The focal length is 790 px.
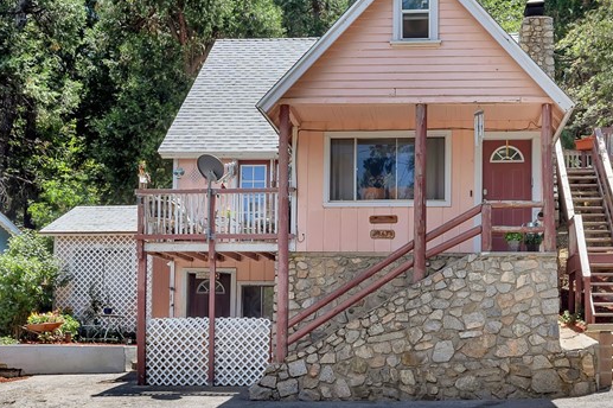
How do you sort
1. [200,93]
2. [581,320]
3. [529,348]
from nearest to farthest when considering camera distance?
[529,348], [581,320], [200,93]

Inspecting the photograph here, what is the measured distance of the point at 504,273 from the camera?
12.6 meters

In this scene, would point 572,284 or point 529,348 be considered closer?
point 529,348

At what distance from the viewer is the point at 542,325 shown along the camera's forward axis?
12375mm

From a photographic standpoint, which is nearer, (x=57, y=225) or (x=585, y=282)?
(x=585, y=282)

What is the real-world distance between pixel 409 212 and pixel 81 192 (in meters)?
22.5

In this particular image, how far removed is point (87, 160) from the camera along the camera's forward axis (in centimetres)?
3753

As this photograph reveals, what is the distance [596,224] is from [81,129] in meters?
27.6

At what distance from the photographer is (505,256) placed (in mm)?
12660

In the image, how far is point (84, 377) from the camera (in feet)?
54.7

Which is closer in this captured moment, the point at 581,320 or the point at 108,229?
the point at 581,320

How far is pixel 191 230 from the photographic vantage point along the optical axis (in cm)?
1665

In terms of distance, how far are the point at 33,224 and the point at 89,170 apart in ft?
11.5

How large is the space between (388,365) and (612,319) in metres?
4.67

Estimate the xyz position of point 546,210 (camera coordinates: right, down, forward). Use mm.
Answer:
(4066, 112, 13125)

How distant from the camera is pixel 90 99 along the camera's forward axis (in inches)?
1500

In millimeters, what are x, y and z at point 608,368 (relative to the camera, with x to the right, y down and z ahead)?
(4885, 2652, 12342)

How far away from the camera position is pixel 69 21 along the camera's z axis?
119 feet

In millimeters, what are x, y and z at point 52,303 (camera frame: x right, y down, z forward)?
(-6771, 2679, 21750)

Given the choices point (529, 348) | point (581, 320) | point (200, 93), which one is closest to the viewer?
point (529, 348)

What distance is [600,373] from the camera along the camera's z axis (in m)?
12.2

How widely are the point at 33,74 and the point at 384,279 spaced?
26.2m

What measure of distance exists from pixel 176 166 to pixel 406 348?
28.8ft
